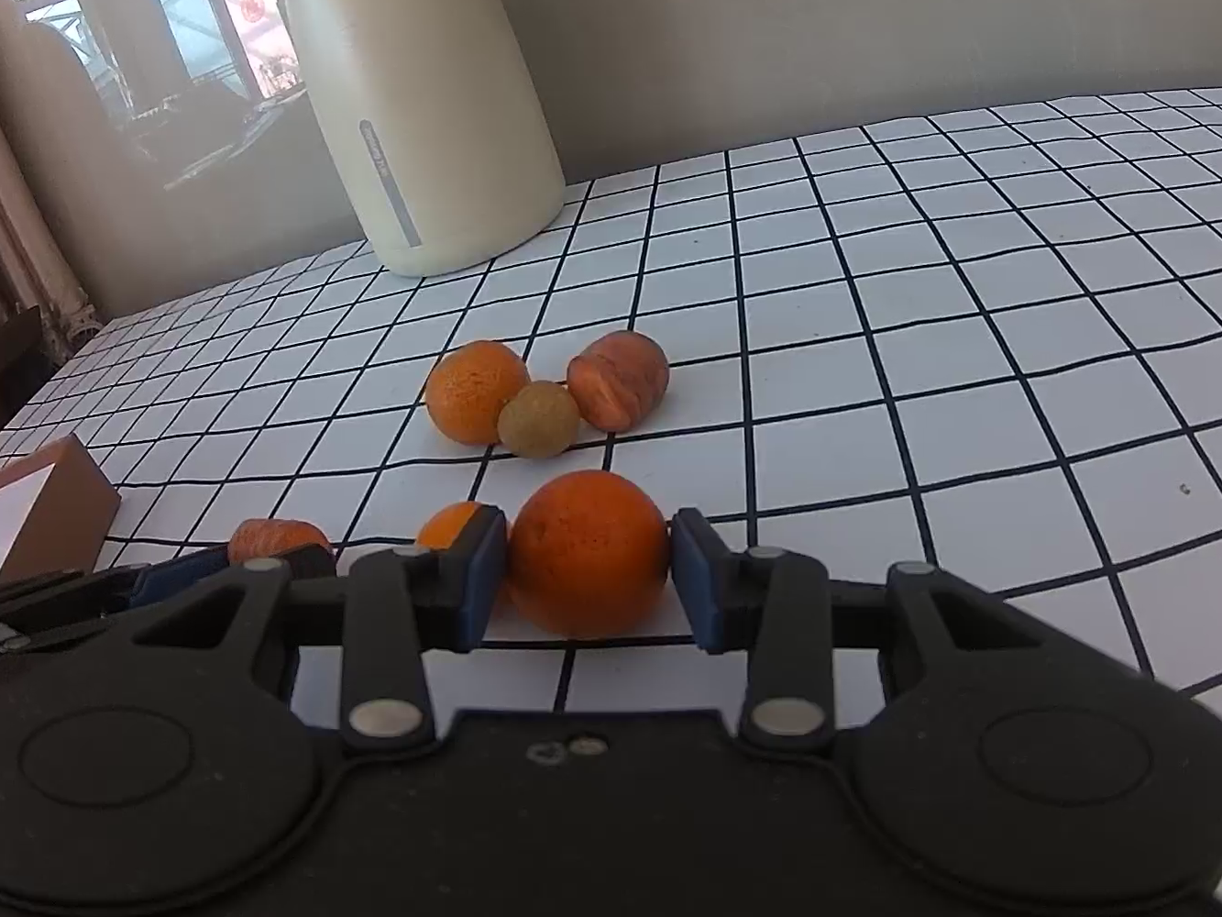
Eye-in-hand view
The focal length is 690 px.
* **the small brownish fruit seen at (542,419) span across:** 26 millimeters
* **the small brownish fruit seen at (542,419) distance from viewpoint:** 221 millimeters
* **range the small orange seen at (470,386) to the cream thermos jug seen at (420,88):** 193 millimeters
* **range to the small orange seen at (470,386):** 233 millimeters
